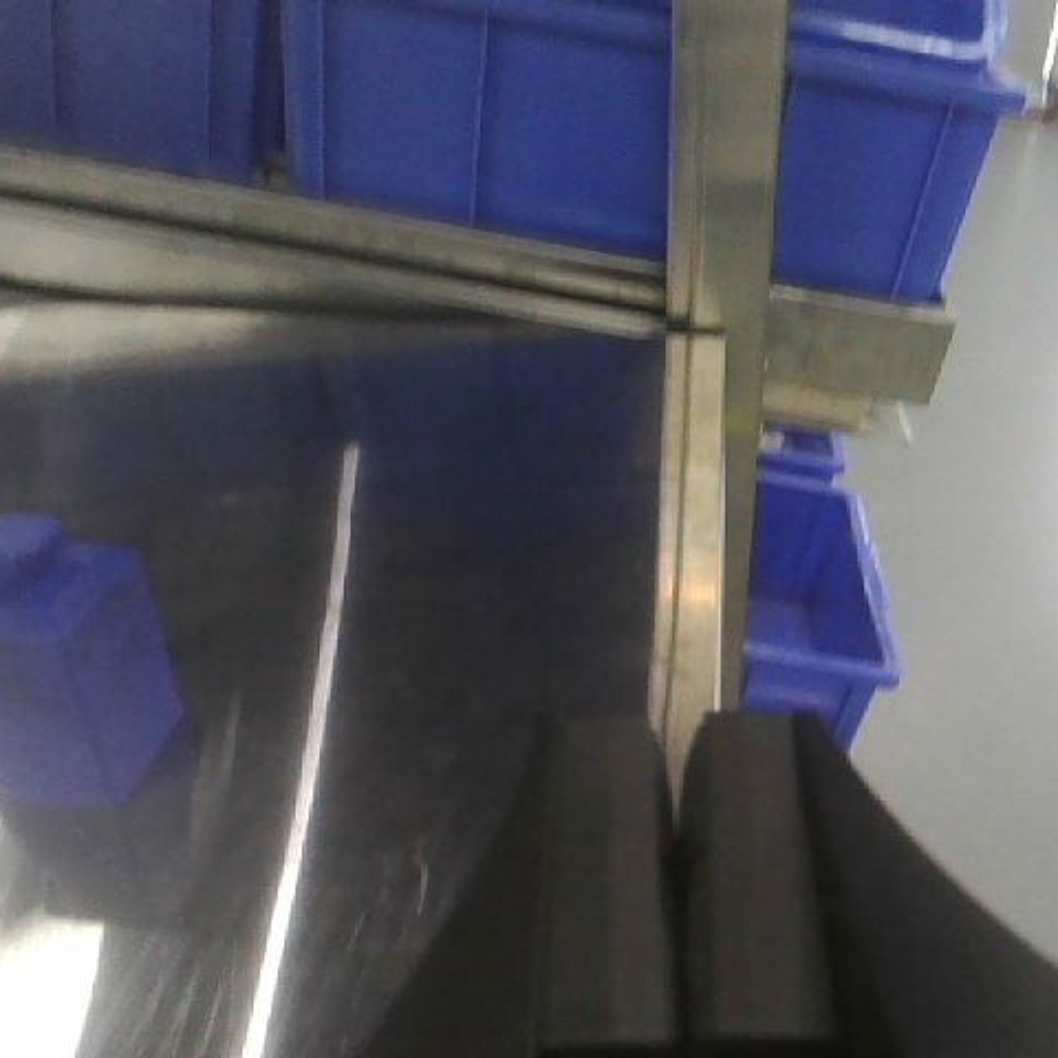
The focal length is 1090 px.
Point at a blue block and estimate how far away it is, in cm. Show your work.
Position in the image: (78, 706)
Endpoints: (78, 543), (78, 803)
Apparent size = 803 − 543 = 260 px
Actual size ≈ 8.2 cm
Distance from the camera = focal length × actual size ÷ apparent size = 1090 × 8.2 ÷ 260 = 34.4 cm
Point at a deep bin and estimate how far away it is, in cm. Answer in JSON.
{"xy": [510, 115], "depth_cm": 68.3}
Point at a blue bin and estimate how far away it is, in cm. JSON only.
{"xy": [807, 600], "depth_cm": 146.5}
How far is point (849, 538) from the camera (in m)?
1.34
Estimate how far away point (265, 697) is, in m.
0.39
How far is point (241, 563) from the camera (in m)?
0.46
